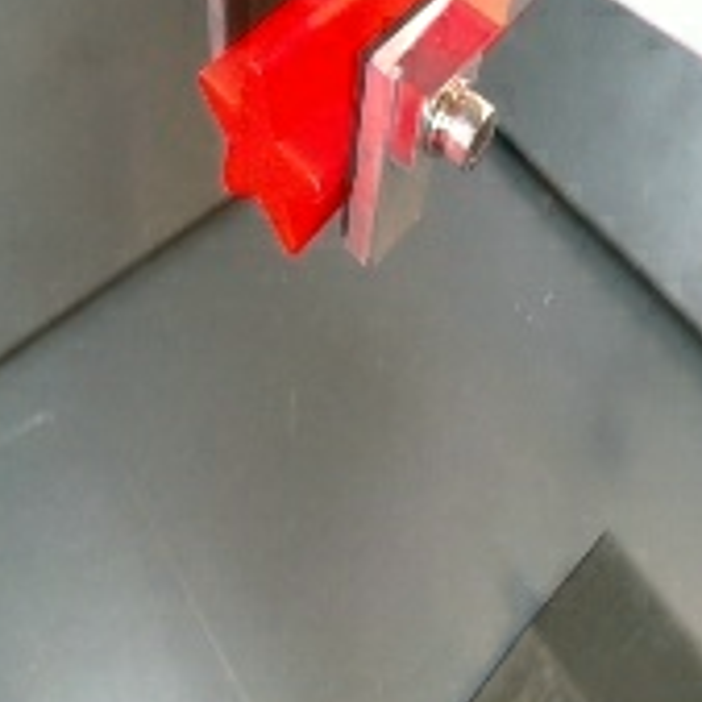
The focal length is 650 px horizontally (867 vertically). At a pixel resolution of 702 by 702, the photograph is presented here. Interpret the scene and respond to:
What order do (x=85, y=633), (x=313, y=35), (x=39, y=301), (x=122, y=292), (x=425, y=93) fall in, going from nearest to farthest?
(x=425, y=93), (x=313, y=35), (x=85, y=633), (x=39, y=301), (x=122, y=292)

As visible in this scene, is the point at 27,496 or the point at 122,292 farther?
the point at 122,292

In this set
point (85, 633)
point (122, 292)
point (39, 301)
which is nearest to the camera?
point (85, 633)

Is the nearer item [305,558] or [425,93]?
[425,93]

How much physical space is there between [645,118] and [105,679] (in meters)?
0.322

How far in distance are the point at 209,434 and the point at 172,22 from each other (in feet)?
0.494

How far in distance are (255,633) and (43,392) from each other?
126 mm

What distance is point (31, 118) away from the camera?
0.273 meters

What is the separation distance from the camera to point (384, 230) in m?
0.133

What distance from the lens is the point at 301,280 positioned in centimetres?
32.9

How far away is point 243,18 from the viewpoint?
5.30 inches

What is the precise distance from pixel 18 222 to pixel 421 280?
197 mm

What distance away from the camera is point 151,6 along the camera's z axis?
29.5cm

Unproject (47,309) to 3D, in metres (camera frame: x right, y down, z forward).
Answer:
(-0.142, -0.014, 0.290)

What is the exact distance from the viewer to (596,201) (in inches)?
14.10

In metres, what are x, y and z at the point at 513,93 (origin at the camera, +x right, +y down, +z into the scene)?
(0.091, -0.110, 0.376)

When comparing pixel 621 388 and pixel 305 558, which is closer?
pixel 305 558

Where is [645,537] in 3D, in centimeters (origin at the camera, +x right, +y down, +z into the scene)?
(12.6, 6.0, 30.1)

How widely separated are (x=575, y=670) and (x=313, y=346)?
0.147m

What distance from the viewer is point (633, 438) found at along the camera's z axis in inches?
12.60

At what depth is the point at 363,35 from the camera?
141 mm

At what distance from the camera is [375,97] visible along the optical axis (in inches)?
4.40

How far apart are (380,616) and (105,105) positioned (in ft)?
0.689
